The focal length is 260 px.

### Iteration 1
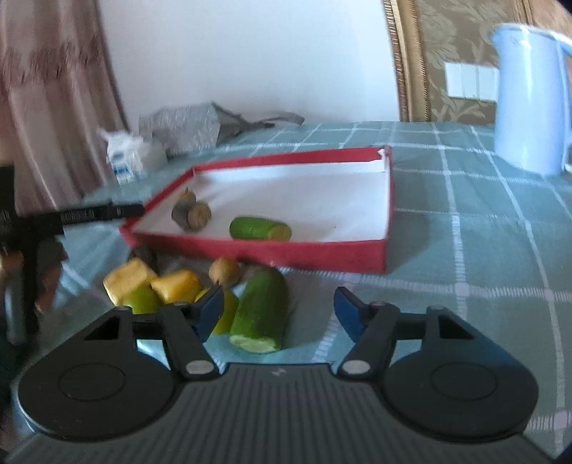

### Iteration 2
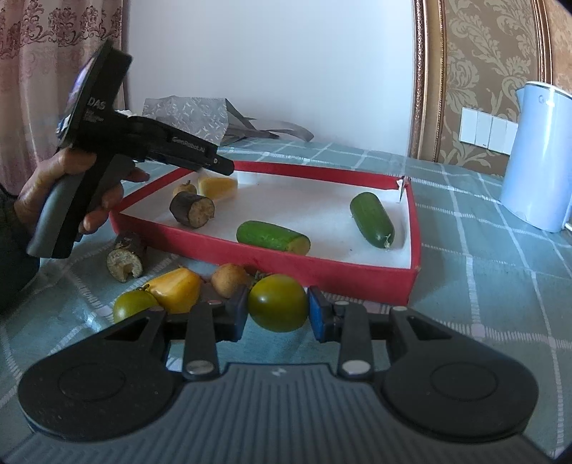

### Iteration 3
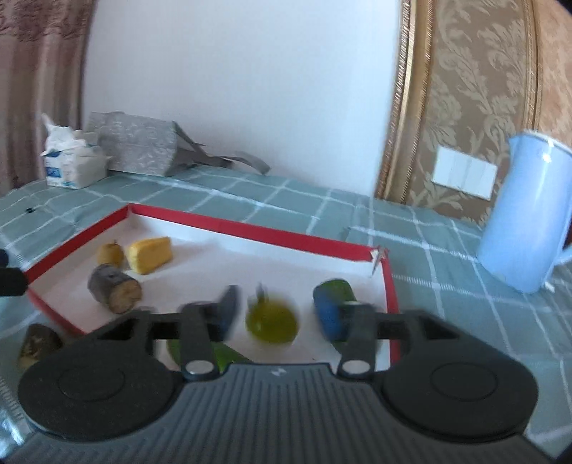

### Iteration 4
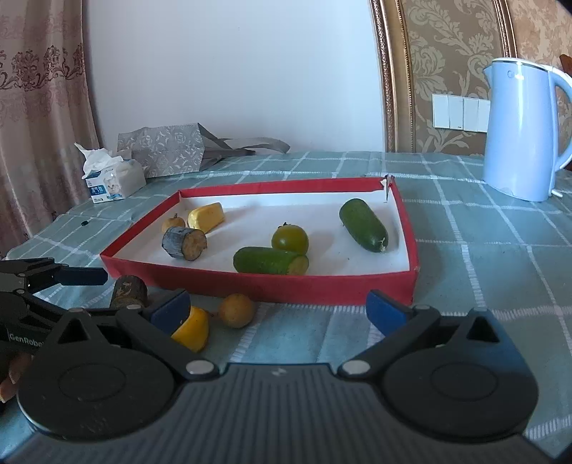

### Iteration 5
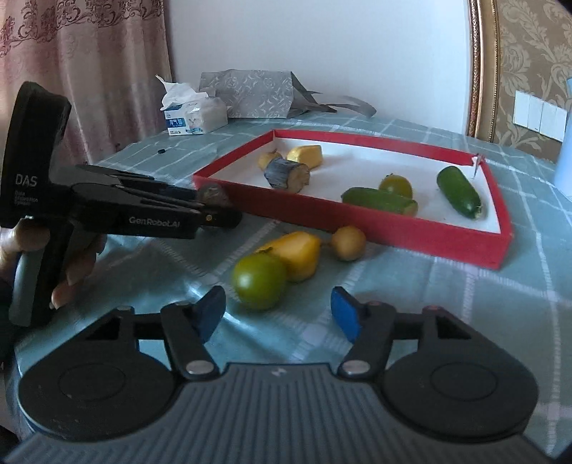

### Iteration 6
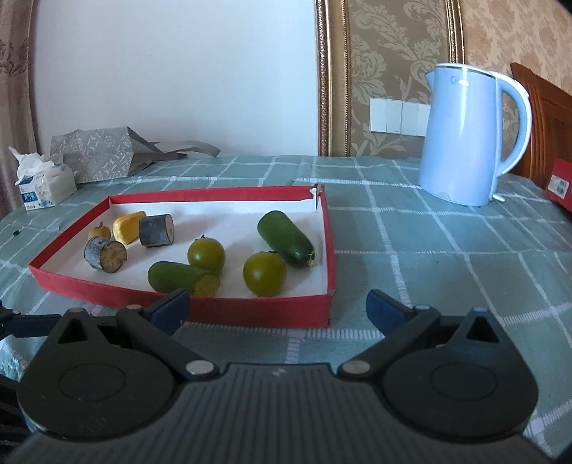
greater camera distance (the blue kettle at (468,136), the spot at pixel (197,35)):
the spot at pixel (197,35)
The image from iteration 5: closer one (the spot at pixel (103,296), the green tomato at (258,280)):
the green tomato at (258,280)
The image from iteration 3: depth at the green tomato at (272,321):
14.3 cm
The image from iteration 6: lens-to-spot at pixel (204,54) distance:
65.7 cm
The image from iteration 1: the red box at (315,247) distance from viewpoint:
19.9 cm
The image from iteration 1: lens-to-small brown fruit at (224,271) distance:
21.8 cm
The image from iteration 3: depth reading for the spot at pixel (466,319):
22.5 cm
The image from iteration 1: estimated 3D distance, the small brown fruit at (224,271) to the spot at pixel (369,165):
23.5 cm
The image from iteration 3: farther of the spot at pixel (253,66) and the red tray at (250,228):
the spot at pixel (253,66)
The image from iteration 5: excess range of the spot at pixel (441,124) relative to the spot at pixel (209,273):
43.8 cm
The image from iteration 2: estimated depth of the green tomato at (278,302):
12.5 cm
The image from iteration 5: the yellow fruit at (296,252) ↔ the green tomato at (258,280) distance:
3.7 cm
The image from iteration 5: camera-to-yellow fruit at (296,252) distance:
17.9 cm
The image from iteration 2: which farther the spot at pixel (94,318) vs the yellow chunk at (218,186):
the yellow chunk at (218,186)
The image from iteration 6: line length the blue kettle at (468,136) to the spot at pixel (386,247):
25.9 cm
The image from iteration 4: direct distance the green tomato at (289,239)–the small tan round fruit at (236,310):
8.9 cm
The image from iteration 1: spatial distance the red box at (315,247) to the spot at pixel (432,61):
60.9 cm
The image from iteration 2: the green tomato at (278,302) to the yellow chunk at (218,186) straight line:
23.3 cm
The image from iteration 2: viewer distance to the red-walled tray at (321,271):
18.4 cm
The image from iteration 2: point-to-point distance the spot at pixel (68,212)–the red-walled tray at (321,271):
21.9 cm
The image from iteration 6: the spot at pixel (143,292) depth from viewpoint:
16.6 cm
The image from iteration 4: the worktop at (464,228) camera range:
26.0 cm
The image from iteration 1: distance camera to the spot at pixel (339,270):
21.0 cm
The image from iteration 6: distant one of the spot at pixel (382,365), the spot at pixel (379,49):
the spot at pixel (379,49)
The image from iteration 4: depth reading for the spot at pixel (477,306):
16.4 cm
